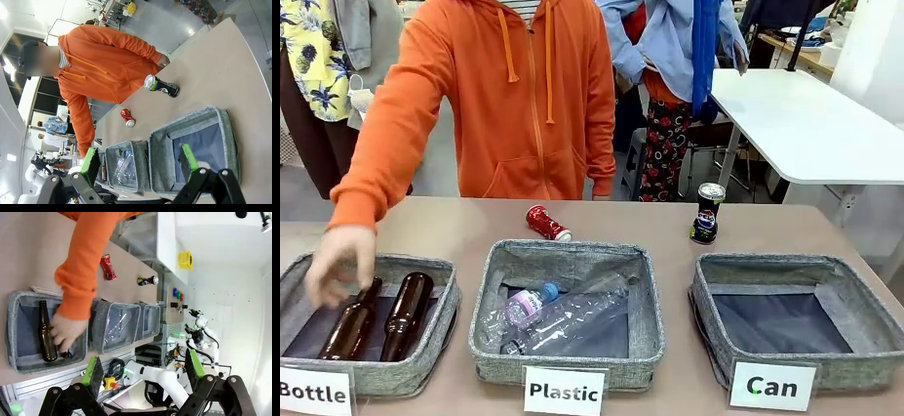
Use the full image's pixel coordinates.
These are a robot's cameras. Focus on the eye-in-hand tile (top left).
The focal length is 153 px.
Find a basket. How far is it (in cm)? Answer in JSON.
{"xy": [223, 127], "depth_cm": 30.2}
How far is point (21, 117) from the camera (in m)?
4.692
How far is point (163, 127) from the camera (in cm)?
49.0
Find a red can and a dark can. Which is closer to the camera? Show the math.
Red can: pixel (127, 117), depth ≈ 84.2 cm
Dark can: pixel (161, 86), depth ≈ 54.1 cm
Comparison: 54.1 < 84.2
Closer: dark can
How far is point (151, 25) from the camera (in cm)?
291.2
